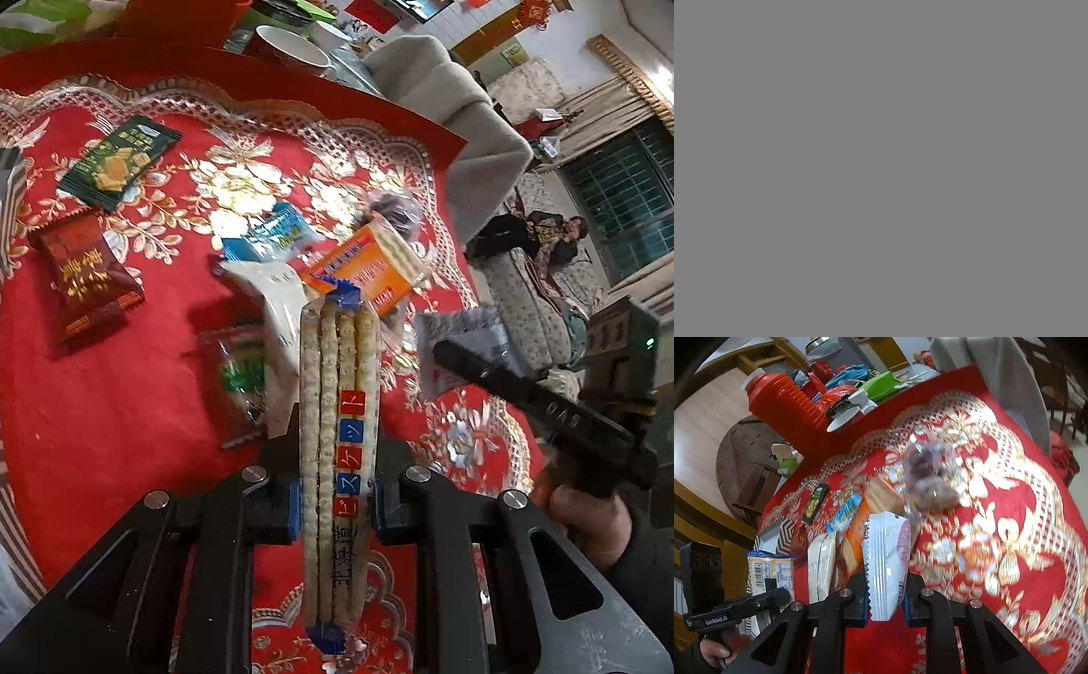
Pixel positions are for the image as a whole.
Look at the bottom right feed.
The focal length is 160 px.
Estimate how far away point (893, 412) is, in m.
0.247
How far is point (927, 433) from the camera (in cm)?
24.7
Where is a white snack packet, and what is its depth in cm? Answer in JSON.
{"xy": [885, 565], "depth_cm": 7.8}
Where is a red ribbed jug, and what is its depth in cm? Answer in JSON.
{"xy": [785, 407], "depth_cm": 23.1}
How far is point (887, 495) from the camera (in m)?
0.154
